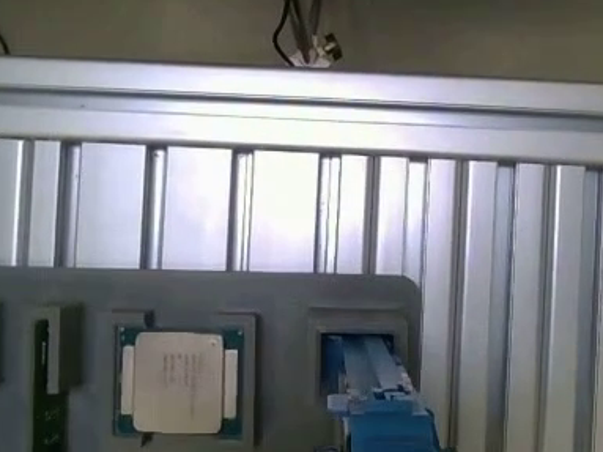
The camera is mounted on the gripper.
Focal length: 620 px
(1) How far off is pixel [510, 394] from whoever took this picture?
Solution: 27.2 centimeters
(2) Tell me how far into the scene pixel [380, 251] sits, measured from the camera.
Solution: 27.8 centimeters
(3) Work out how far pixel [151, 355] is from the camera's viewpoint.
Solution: 25.9 centimeters
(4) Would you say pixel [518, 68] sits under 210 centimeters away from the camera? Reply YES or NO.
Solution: YES
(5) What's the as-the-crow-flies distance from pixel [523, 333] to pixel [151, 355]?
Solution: 16.2 centimeters
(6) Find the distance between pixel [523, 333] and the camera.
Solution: 27.3 centimeters
